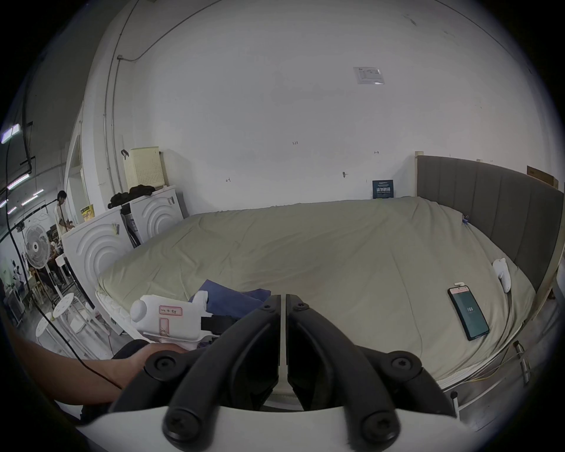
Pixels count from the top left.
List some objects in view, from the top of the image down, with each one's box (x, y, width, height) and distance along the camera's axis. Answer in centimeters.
- dark book: [372, 180, 22, 19]; 114.2 cm
- white washing machine: [129, 186, 54, 57]; 117.1 cm

